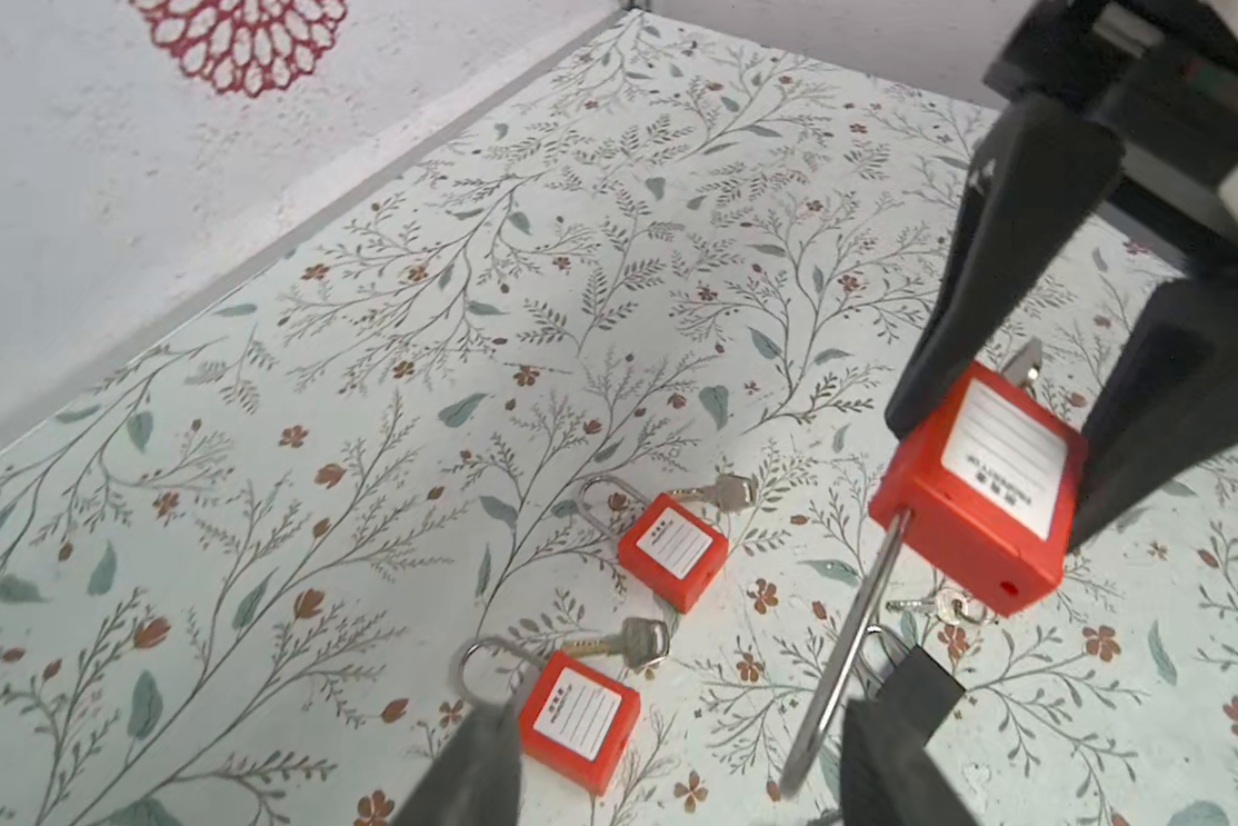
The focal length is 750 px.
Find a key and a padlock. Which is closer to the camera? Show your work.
Key: at (644, 638), depth ≈ 37.0 cm
Padlock: at (984, 471), depth ≈ 16.8 cm
Comparison: 16.8 < 37.0
Closer to the camera: padlock
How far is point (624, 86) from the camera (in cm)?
75.2
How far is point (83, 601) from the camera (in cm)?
38.3
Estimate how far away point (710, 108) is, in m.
0.725
